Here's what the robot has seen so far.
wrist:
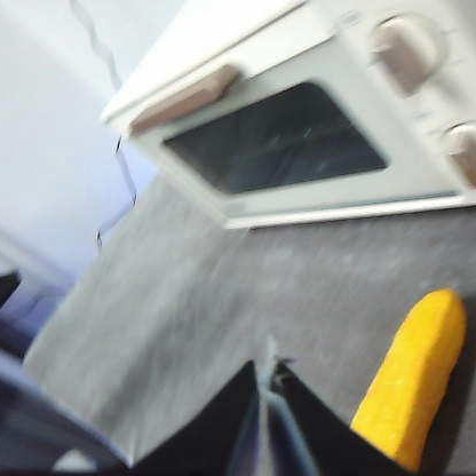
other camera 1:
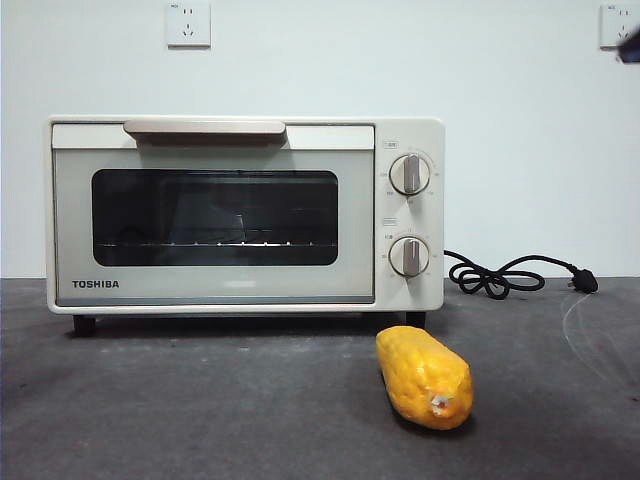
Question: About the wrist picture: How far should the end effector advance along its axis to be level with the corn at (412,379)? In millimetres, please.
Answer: 137 millimetres or so.

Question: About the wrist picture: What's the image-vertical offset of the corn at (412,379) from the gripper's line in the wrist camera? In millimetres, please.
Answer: Around 90 millimetres down, I think.

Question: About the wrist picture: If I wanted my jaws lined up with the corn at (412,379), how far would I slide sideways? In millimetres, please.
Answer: 83 millimetres to the right to line up with the corn at (412,379).

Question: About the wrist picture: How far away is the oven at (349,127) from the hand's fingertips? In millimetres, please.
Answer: Roughly 235 millimetres.

